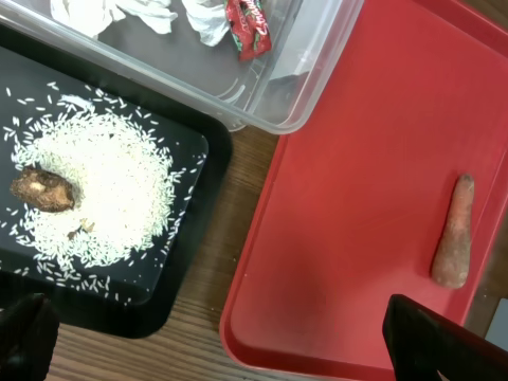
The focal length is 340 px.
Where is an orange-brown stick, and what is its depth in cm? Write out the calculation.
Position in the image: (449, 266)
Endpoints: (445, 287), (472, 178)
Span in pixels = √((472 - 445)² + (287 - 178)²) = 112 px
Actual span ≈ 12.3 cm
Distance = focal length · actual span / span in pixels = 340 · 12.3 / 112 = 37.3 cm
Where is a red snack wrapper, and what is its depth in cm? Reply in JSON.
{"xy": [247, 19], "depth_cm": 26.5}
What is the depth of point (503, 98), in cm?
38.8
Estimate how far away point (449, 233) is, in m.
0.374
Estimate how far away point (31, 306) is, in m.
0.085
